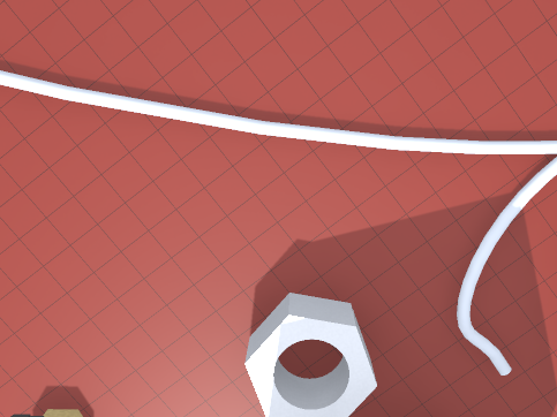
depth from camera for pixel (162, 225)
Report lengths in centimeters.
17.3
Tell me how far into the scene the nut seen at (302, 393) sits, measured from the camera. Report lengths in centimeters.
17.3
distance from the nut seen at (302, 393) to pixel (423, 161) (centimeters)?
7.6
